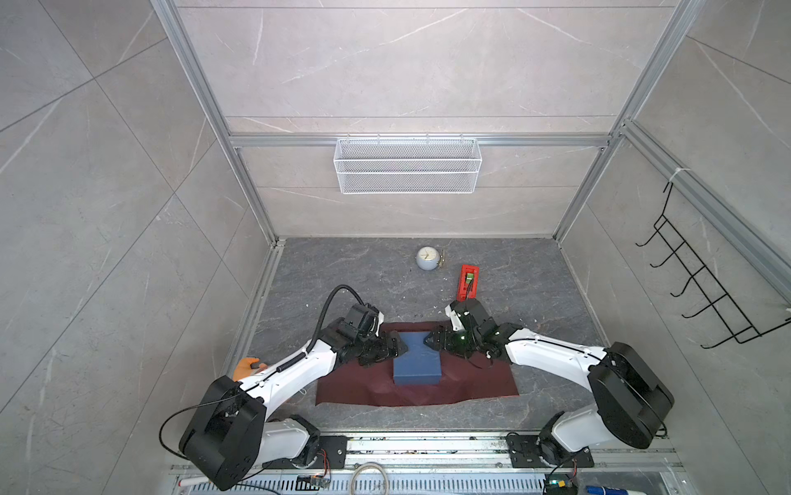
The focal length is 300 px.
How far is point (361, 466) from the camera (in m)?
0.716
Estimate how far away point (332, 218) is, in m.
1.189
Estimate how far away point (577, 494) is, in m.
0.705
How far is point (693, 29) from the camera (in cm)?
70.2
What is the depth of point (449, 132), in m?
0.926
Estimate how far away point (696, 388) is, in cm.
69.2
